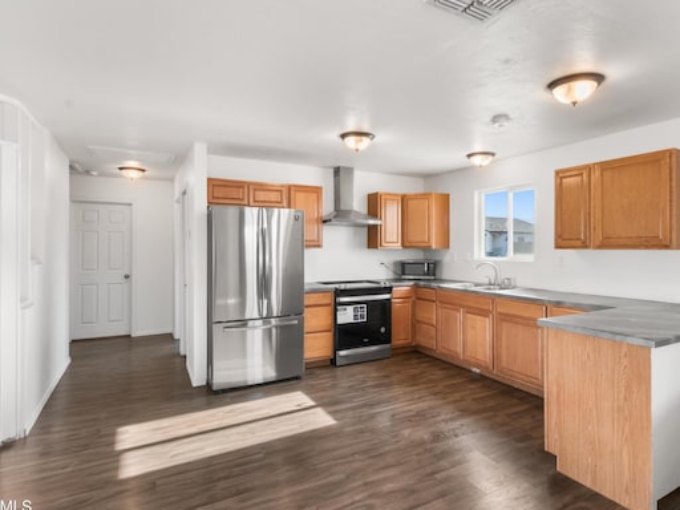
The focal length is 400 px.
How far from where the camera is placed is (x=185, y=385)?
4129 mm

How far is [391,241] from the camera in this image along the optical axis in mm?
5475

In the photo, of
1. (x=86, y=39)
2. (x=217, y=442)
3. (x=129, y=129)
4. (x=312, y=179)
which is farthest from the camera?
(x=312, y=179)

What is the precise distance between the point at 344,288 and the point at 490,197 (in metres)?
2.25

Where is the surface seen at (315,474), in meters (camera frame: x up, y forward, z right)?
(-1.32, 2.46, -0.14)

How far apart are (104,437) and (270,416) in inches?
46.2

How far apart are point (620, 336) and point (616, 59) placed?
60.0 inches

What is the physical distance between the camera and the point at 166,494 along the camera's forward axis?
2.31m

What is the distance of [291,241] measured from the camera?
4238mm

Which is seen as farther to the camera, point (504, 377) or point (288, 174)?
point (288, 174)

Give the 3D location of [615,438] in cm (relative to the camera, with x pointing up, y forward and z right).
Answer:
(-98, 209, 147)

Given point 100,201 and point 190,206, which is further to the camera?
point 100,201

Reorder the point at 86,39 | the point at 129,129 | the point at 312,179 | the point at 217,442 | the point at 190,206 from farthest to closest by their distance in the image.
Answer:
the point at 312,179 → the point at 190,206 → the point at 129,129 → the point at 217,442 → the point at 86,39

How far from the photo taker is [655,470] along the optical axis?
1.97 m

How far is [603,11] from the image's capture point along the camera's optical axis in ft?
5.60

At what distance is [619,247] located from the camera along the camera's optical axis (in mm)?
3194

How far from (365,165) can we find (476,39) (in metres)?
3.25

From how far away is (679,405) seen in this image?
2.10 meters

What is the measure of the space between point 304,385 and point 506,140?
3163 millimetres

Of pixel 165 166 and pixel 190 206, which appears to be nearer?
pixel 190 206

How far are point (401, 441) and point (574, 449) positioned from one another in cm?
109

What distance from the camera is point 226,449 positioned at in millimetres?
2803

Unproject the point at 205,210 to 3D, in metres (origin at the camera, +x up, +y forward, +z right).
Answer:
(0.46, 4.18, -1.36)
